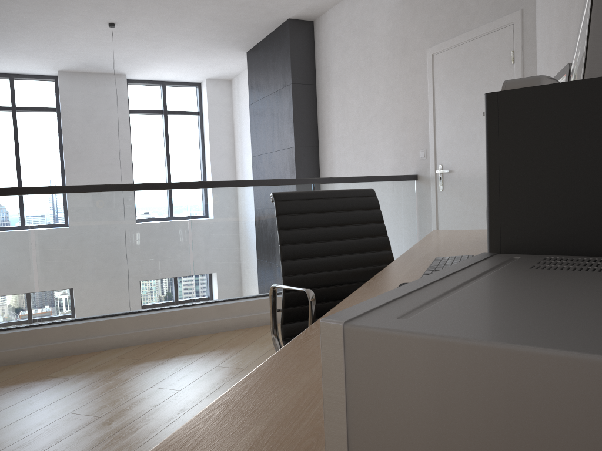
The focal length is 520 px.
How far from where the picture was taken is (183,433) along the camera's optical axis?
0.53 meters

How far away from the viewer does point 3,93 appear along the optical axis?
8.06 meters

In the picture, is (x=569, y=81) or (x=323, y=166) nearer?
(x=569, y=81)

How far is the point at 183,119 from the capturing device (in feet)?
30.3

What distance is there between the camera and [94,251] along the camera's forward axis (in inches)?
138

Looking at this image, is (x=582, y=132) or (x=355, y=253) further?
(x=355, y=253)

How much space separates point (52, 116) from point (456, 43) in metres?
6.77

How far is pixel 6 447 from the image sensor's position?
2132 millimetres

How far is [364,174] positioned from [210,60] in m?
3.66

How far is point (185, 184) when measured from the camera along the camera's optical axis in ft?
12.2

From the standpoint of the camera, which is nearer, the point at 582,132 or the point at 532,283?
the point at 532,283

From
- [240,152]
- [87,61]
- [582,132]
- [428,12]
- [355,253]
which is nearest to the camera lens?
[582,132]

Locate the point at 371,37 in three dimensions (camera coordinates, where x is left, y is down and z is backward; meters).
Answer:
(-0.69, -1.83, -5.07)

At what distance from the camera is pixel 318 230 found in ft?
6.55

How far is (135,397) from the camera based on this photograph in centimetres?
261

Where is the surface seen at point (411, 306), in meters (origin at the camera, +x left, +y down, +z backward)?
(-0.06, 0.04, -0.28)

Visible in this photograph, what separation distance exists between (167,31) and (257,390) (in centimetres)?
640

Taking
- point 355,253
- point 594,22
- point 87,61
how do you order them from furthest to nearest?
1. point 87,61
2. point 355,253
3. point 594,22

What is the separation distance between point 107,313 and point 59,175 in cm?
571

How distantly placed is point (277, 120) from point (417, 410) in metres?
6.46

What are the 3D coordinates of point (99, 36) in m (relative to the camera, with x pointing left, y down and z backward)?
(2.47, -2.31, -6.38)

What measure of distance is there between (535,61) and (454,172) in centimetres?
104

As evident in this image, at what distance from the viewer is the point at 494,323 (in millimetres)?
242
